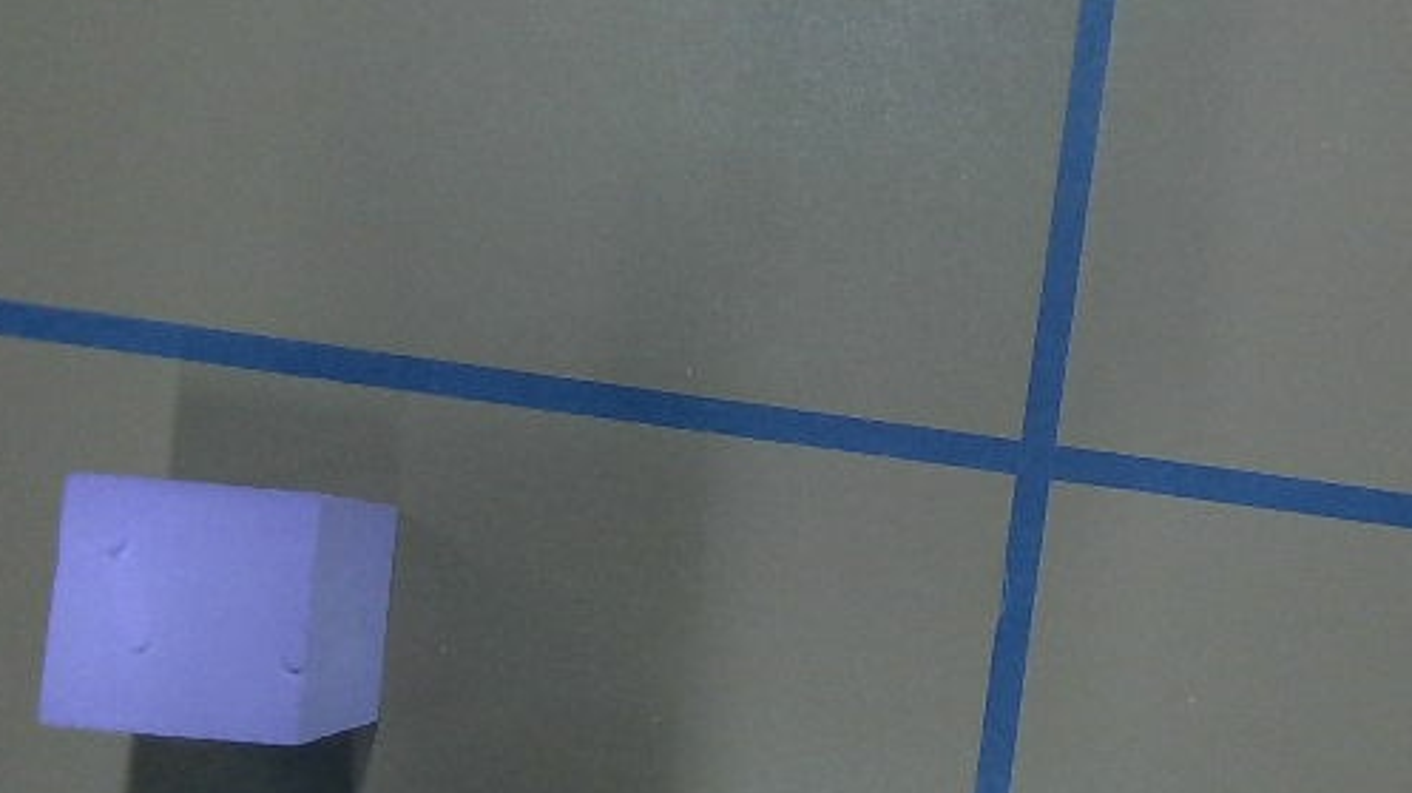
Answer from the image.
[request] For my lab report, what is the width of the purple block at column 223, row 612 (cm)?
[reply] 8 centimeters
